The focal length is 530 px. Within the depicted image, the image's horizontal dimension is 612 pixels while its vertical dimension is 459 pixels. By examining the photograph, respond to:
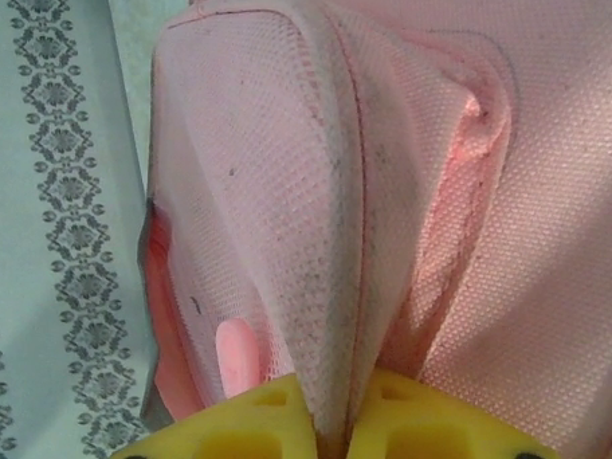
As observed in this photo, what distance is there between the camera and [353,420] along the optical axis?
7.4 centimetres

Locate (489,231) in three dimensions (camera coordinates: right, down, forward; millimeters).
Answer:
(37, 0, 106)

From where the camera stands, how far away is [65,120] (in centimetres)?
64.3

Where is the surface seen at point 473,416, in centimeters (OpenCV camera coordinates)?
(2.3, 2.6, 7.3)

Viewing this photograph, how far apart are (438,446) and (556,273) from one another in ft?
0.165

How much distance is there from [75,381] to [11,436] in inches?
3.13

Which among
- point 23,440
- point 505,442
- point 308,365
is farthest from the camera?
point 23,440

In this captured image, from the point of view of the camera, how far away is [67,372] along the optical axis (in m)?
0.617

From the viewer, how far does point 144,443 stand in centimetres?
6.9

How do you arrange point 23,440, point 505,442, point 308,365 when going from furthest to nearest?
1. point 23,440
2. point 308,365
3. point 505,442

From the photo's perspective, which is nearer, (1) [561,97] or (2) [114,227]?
(1) [561,97]

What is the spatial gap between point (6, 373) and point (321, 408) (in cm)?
62.0

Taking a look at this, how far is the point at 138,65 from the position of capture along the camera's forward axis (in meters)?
0.569

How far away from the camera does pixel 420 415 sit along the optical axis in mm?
74

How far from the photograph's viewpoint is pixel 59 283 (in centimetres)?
62.2

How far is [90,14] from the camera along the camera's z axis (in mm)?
672

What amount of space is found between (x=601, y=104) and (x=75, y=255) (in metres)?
0.633

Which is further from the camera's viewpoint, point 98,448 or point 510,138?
point 98,448

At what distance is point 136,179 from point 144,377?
249 millimetres

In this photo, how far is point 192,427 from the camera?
0.072 metres

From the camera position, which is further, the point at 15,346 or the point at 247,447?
the point at 15,346

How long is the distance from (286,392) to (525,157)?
6.5cm

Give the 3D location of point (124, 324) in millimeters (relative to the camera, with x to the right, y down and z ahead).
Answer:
(-223, 115, 655)
